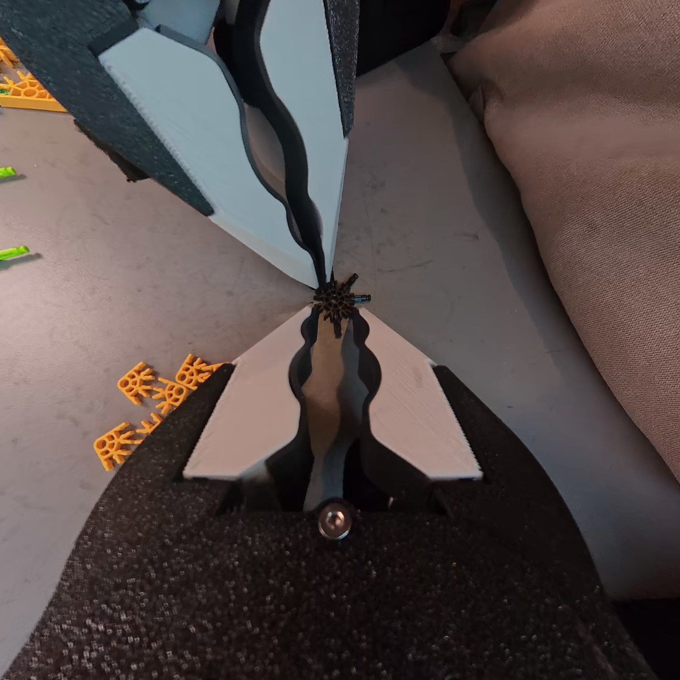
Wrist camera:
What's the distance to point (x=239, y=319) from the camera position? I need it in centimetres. 15.1cm
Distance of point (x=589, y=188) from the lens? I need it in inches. 5.5in
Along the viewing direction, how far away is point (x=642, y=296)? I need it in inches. 5.1in
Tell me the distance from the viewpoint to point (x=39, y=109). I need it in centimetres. 17.0cm
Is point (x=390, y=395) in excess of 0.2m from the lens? No
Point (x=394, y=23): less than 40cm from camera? Yes
